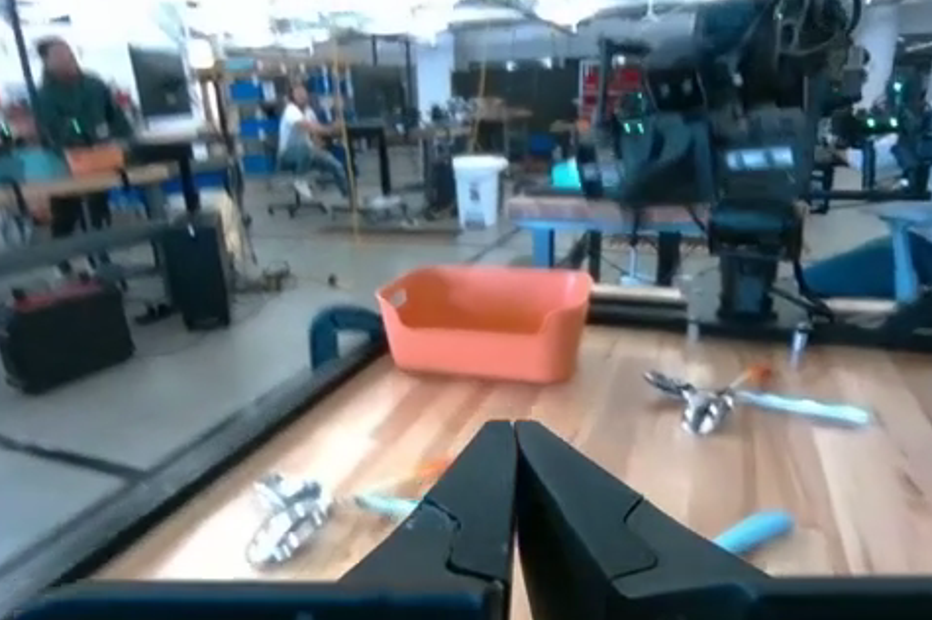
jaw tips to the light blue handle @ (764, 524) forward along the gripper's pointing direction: 223 millimeters
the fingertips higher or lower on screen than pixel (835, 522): higher
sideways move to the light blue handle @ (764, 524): 173 millimeters right
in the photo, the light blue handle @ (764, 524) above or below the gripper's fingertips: below
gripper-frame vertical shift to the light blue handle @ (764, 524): 178 millimeters down
